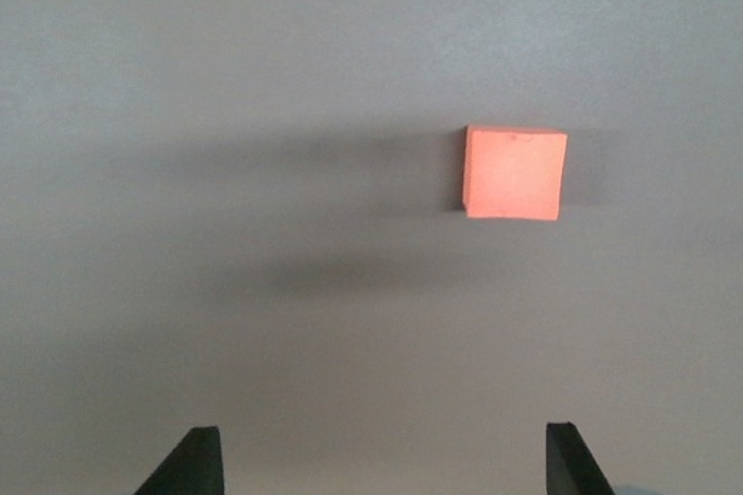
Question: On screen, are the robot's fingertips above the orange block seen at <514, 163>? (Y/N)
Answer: N

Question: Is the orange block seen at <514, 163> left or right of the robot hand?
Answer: right

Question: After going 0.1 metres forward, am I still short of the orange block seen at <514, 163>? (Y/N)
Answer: Y

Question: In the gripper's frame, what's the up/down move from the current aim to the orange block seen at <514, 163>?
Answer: up: 0.082 metres

